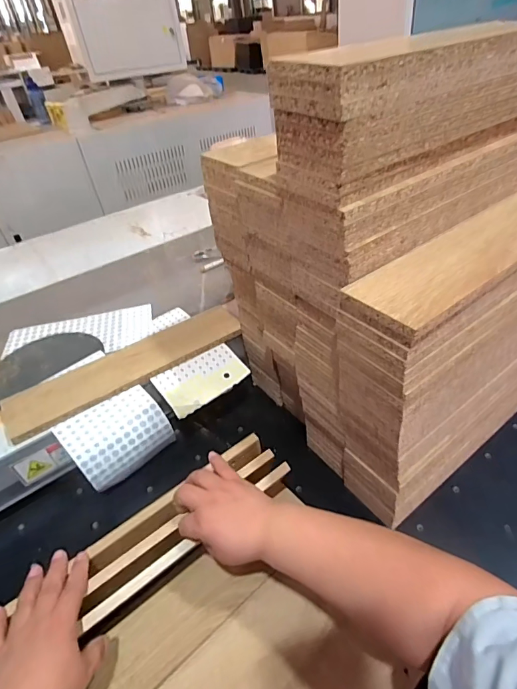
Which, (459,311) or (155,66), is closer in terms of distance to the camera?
(459,311)

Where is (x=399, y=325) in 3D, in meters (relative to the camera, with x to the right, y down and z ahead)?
(0.124, -0.016, 0.351)

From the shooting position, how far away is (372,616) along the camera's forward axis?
13.00 inches

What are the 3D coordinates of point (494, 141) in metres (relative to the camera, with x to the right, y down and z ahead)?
(0.284, -0.244, 0.470)

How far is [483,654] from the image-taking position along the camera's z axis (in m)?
0.258

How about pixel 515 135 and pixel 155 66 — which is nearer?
pixel 515 135

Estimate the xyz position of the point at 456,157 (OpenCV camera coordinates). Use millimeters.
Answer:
(220, -208, 438)

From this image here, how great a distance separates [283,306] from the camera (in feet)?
1.761

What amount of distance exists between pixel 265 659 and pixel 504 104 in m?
0.657

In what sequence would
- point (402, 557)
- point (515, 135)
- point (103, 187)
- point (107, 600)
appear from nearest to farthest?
point (402, 557)
point (107, 600)
point (515, 135)
point (103, 187)

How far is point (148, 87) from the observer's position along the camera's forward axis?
2.447 metres

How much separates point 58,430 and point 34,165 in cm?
192.1

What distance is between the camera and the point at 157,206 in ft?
3.940

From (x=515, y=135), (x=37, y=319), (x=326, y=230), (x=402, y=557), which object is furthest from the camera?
(x=37, y=319)

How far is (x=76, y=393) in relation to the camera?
0.639 m

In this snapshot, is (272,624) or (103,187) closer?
(272,624)

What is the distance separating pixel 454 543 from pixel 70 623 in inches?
17.31

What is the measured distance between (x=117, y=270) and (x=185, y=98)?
206.1 cm

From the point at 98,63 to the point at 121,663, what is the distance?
8.834 feet

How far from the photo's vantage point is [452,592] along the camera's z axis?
30.9 cm

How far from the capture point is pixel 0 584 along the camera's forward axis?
1.827ft

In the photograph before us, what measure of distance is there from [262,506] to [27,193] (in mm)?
2187

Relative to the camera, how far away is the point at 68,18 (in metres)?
2.111
